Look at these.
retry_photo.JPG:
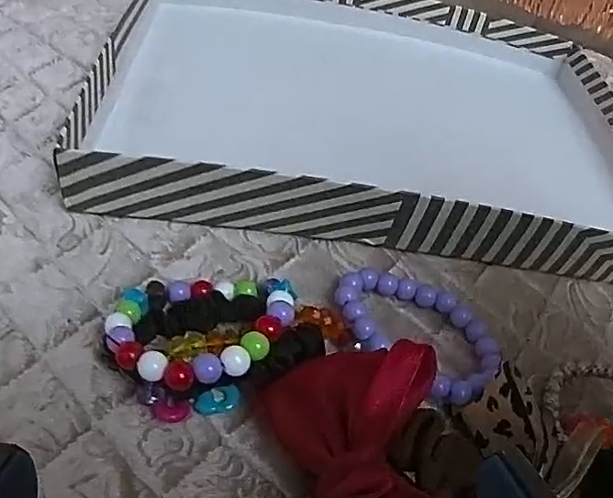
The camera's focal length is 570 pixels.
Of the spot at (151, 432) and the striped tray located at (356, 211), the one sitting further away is the striped tray located at (356, 211).
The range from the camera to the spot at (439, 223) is 24.4 centimeters.
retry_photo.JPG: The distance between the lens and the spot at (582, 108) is 38.8 centimeters.
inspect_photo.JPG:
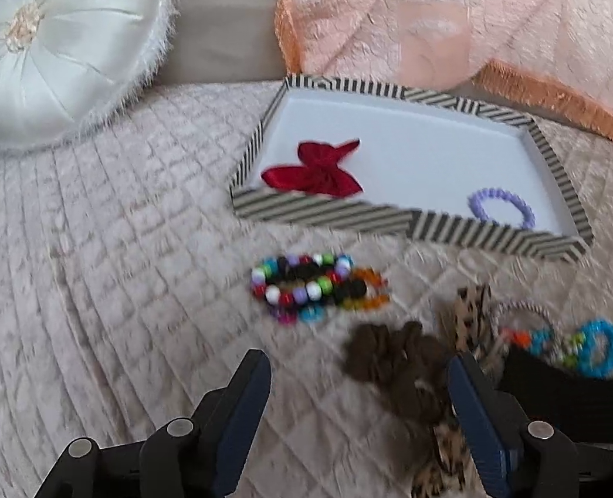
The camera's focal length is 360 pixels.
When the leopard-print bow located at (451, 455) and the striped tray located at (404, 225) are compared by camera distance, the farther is the striped tray.
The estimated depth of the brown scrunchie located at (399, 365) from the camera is 20.2 centimeters.
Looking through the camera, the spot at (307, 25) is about 43.8 centimeters away.
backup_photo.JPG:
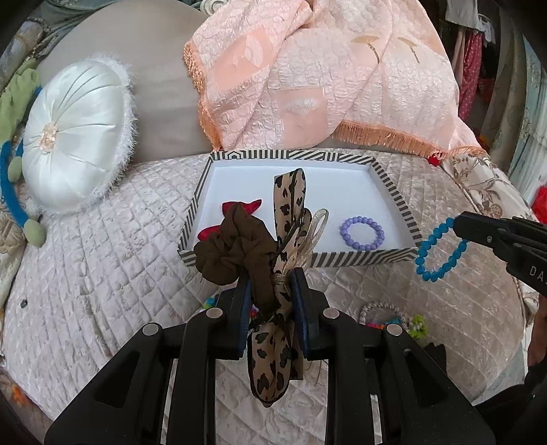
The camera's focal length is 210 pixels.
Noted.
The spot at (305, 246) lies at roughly 13.7 centimeters from the camera.
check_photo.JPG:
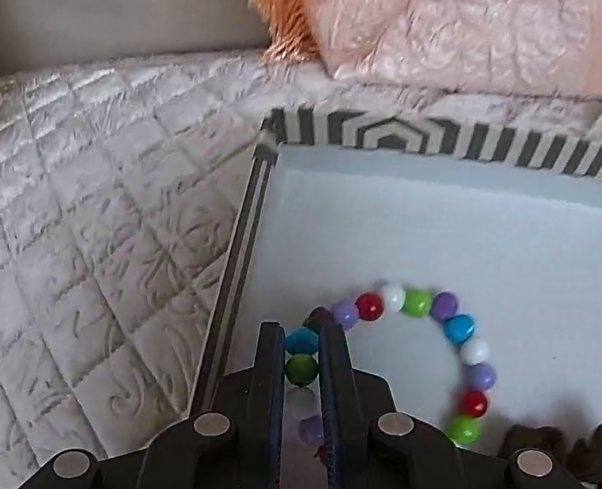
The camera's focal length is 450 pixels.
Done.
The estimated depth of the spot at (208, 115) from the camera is 21.6 centimeters.
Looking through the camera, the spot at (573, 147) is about 14.2 centimeters away.
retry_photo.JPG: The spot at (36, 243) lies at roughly 22.8 centimeters from the camera.
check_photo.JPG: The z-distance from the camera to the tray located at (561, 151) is 14.5 centimeters.
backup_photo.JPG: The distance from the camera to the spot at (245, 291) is 9.8 centimeters.
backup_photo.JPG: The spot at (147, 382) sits 4.2 centimeters from the camera.
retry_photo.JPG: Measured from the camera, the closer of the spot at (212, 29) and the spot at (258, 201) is the spot at (258, 201).
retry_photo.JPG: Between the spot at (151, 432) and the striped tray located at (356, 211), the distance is 12.3 centimeters.
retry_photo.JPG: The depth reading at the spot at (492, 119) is 35.4 centimeters.
